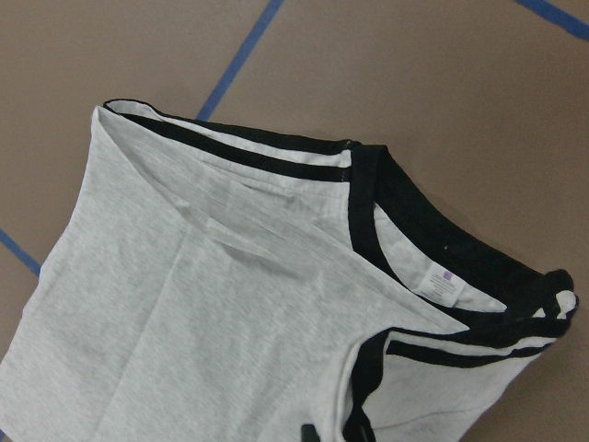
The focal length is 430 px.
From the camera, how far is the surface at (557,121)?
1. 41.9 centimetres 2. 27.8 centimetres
2. 27.8 centimetres
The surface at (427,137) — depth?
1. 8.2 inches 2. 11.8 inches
2. 11.8 inches
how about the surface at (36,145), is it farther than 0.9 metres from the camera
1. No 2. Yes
1. No
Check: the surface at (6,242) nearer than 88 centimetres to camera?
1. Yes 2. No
1. Yes
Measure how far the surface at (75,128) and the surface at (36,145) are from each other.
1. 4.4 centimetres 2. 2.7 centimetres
1. 4.4 centimetres
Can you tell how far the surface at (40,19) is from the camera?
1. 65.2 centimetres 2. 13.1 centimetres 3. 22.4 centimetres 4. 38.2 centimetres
4. 38.2 centimetres
